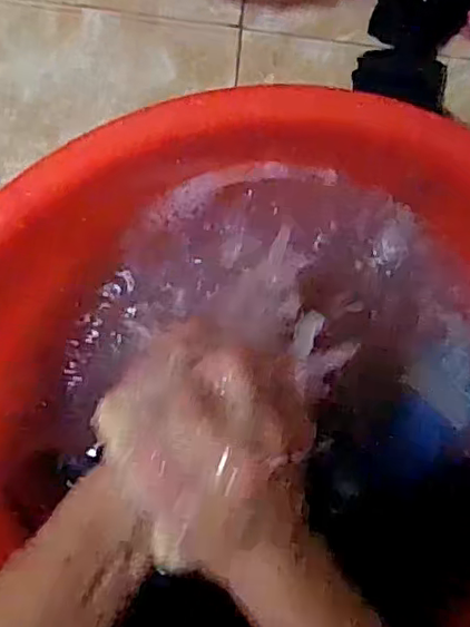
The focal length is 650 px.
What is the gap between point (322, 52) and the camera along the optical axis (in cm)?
57.1

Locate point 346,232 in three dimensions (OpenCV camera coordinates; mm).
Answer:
(94, -69, 541)

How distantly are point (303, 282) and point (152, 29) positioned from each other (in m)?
0.263

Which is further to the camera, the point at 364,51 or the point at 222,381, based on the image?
the point at 364,51

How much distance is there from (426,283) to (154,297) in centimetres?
22.9

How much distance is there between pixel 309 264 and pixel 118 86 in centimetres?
23.2

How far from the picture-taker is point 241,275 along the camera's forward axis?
55.8cm

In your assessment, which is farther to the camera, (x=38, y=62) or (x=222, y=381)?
(x=38, y=62)

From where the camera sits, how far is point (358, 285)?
21.74 inches

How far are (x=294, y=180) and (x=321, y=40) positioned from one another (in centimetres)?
14.9

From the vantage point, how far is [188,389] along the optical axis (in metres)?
0.349

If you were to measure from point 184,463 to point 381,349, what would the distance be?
0.279 m

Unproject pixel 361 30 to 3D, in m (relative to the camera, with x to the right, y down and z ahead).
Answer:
(0.115, -0.259, 0.565)

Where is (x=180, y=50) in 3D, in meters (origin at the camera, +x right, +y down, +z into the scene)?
(-0.049, -0.236, 0.571)

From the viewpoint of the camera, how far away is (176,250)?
538 mm

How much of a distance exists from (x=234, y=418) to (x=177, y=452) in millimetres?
33

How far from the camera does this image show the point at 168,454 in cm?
33.7

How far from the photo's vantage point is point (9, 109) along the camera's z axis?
55.9cm

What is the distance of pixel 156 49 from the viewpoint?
57.1cm

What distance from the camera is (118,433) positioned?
0.351m
